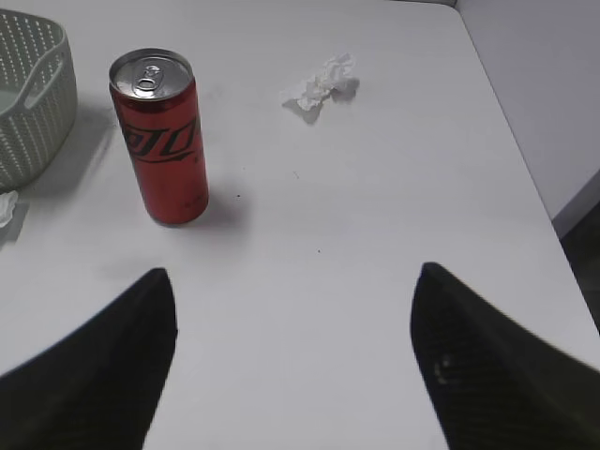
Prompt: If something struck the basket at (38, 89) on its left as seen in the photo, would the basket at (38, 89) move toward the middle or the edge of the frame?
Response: the middle

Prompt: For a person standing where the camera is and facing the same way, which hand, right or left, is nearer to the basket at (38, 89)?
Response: left

